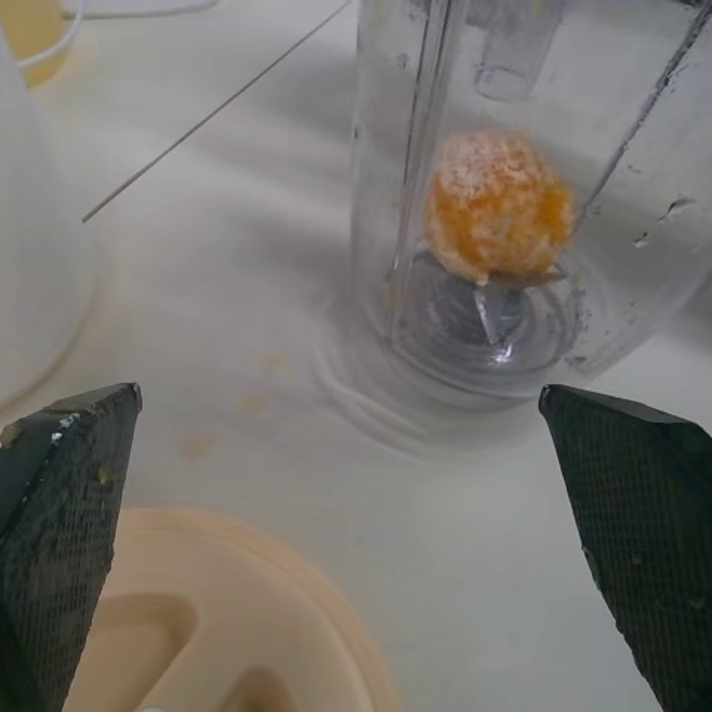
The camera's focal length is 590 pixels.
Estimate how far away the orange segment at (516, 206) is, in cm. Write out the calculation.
Real span ≈ 4.9 cm
Edge pixels: (426, 206), (573, 206)
Apparent span = 573 - 426 = 147 px
Distance from the camera = focal length * real span / apparent span = 590 * 4.9 / 147 = 19.7 cm
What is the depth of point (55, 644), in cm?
6.6
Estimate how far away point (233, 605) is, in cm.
14.8
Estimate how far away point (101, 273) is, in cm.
26.5
